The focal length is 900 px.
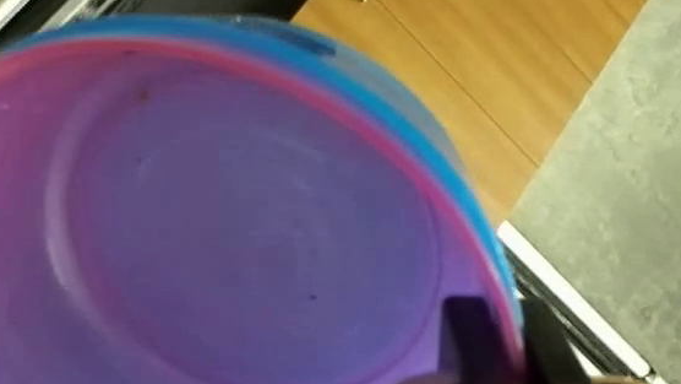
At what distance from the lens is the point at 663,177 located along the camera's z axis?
3.38m

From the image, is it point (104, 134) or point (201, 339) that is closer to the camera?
point (104, 134)

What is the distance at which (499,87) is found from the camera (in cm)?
280.0

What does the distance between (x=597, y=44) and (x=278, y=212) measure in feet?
9.62

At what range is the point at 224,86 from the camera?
0.18 meters

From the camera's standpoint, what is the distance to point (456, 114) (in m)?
2.74

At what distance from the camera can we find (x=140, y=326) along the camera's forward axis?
0.21 meters

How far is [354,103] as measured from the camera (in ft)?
0.46

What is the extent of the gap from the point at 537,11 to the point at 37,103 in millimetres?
2826

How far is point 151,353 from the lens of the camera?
0.21 meters

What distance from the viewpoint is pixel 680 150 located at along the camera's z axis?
341.4 centimetres

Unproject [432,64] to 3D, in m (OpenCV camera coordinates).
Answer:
(0.274, -0.376, 2.707)

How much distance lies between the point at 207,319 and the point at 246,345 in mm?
11

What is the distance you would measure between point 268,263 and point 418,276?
0.110 ft

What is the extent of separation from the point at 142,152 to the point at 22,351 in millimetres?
51

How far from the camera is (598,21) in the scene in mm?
2963

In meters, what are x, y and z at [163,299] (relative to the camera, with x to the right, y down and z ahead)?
(-0.040, 0.025, 0.204)

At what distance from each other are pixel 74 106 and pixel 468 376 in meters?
0.10

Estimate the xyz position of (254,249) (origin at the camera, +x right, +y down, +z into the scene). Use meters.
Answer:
(-0.019, 0.013, 0.200)
